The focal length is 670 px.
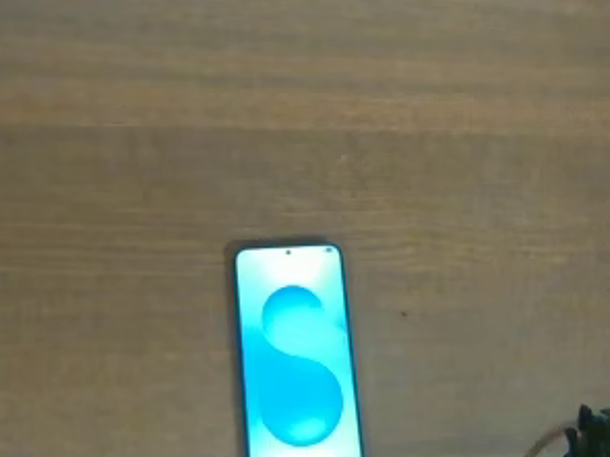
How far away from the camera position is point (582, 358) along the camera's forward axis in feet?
1.654

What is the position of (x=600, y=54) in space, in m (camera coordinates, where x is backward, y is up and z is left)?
(-0.577, 0.149, -0.252)

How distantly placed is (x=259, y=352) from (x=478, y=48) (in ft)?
1.001

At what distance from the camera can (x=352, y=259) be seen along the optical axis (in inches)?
18.94

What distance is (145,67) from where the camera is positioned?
18.91 inches

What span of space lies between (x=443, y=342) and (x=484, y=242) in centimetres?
8.3

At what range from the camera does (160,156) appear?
0.467 metres

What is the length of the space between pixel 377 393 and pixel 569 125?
27.2cm

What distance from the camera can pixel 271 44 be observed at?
1.666ft

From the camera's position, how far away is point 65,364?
42.1 centimetres

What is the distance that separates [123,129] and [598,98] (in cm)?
38.8

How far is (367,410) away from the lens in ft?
1.503

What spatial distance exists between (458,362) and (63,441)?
0.268m

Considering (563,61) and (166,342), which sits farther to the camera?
(563,61)

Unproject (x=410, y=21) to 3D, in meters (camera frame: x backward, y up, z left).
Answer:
(-0.541, 0.168, -0.085)

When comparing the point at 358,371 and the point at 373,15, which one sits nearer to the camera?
the point at 358,371

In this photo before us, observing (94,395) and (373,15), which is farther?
(373,15)

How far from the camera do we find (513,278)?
0.507 meters

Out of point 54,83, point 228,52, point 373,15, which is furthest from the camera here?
point 373,15

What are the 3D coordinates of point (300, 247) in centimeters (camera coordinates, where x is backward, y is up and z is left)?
(-47.3, -1.3, 0.3)

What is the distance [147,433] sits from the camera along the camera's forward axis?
1.388ft

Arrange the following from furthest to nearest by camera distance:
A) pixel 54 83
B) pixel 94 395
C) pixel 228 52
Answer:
pixel 228 52 → pixel 54 83 → pixel 94 395

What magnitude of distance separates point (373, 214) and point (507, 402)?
0.532ft
